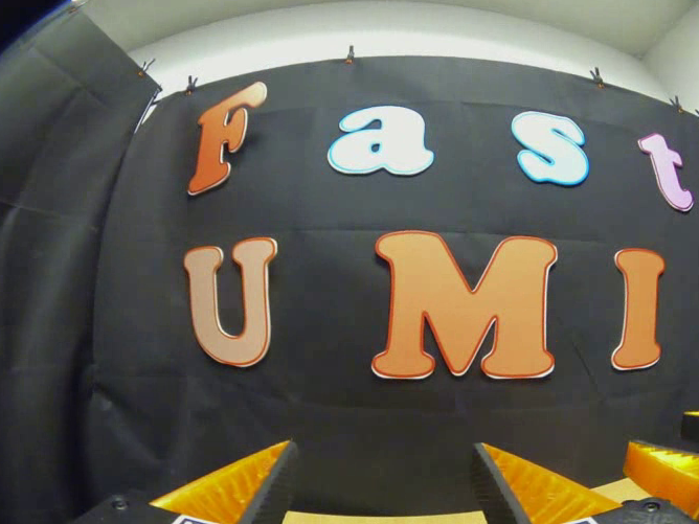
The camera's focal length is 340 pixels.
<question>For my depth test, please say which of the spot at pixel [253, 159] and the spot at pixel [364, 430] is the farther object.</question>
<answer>the spot at pixel [253, 159]</answer>
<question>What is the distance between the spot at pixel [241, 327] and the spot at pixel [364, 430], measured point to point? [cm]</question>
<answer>33.4 centimeters</answer>
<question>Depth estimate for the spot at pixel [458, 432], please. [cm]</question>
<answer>52.8 centimeters</answer>
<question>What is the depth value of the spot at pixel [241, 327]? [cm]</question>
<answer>63.9 centimeters</answer>
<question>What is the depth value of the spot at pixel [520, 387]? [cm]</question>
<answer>52.1 centimeters</answer>
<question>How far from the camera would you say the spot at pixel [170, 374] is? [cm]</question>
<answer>67.7 centimeters</answer>
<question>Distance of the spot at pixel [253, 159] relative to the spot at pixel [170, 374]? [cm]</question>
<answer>59.4 centimeters</answer>
